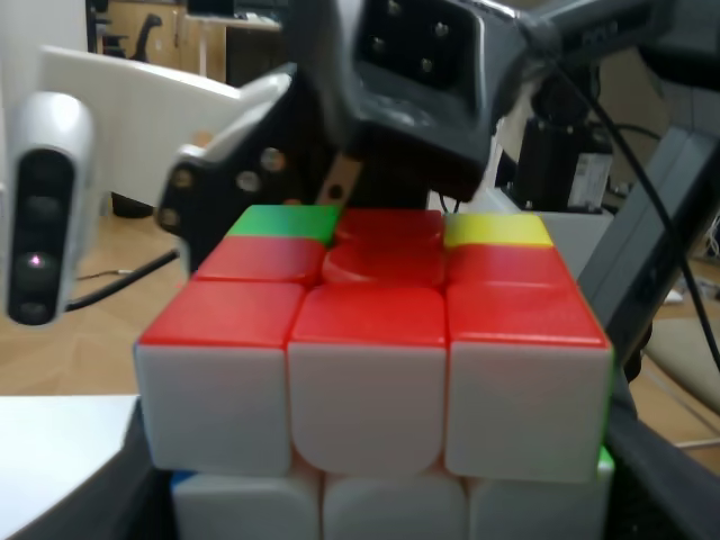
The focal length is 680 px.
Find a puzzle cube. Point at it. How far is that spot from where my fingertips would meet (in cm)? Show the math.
Where the fingertips would meet: pixel (384, 430), depth: about 12.0 cm
Puzzle cube: pixel (423, 506), depth: about 8.1 cm
Forward = object depth - fingertip depth = 8.1 - 12.0 = -3.9 cm
Right of the fingertips: about 0.3 cm
Down from the fingertips: about 0.0 cm
Distance = sqrt(forward^2 + right^2 + down^2) = sqrt((-3.9)^2 + 0.3^2 + 0.0^2) = 3.9 cm
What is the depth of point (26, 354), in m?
1.568
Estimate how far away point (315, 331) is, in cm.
7.6
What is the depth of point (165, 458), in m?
0.080
